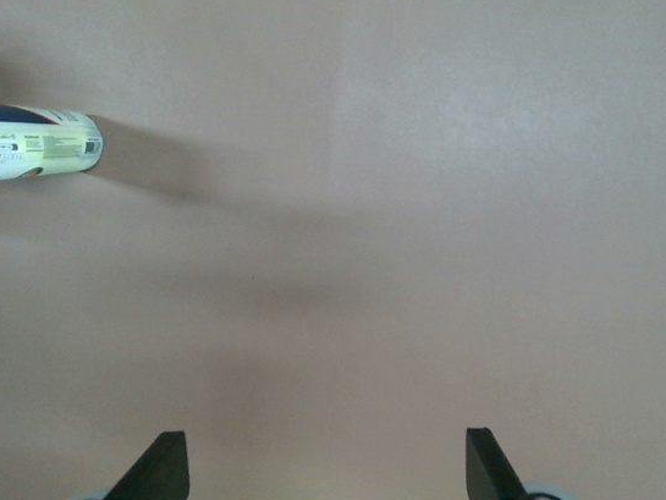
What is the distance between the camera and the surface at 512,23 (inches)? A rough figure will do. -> The camera is 21 inches from the surface at 512,23.
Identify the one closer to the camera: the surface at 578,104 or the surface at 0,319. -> That would be the surface at 578,104.
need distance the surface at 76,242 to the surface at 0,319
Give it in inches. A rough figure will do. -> Best guess: 7 inches.
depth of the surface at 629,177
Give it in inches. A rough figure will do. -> Estimated at 22 inches.
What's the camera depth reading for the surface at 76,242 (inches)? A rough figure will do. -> It's roughly 26 inches from the lens.
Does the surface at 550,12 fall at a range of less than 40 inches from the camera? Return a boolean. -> True
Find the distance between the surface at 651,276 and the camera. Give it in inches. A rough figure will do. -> About 22 inches.
